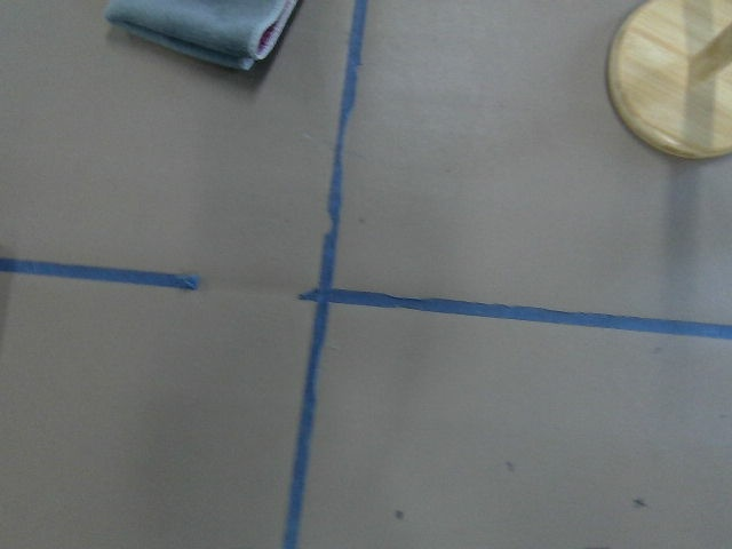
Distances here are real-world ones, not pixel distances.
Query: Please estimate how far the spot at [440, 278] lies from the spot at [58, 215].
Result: 28.4 cm
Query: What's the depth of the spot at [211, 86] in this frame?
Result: 40.2 cm
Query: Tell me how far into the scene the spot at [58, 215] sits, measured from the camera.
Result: 38.7 cm
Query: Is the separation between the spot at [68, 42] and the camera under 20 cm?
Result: no
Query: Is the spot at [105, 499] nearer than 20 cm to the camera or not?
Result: no
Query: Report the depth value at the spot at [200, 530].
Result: 36.3 cm
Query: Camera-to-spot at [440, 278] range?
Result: 38.8 cm
